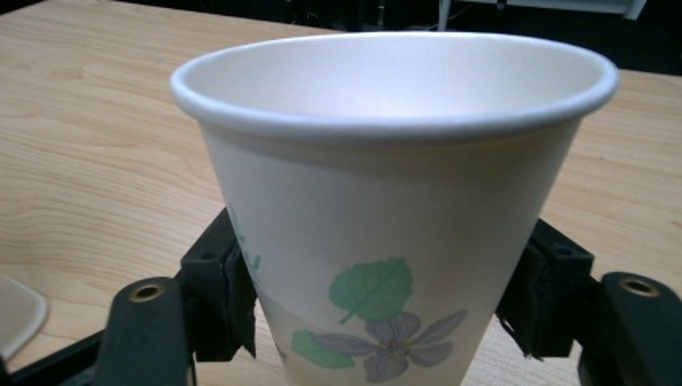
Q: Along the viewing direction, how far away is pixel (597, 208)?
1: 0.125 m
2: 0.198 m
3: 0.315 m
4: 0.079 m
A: 2
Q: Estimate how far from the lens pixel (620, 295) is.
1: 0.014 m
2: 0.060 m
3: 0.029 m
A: 2
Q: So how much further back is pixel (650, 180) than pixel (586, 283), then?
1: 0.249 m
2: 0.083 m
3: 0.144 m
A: 3
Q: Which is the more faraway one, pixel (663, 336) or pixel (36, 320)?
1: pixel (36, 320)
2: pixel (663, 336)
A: 1
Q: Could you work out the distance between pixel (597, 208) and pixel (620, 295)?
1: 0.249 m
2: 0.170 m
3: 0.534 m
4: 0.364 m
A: 2
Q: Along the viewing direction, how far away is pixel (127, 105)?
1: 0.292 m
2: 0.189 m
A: 1
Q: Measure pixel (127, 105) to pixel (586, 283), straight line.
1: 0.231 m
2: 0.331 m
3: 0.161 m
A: 2
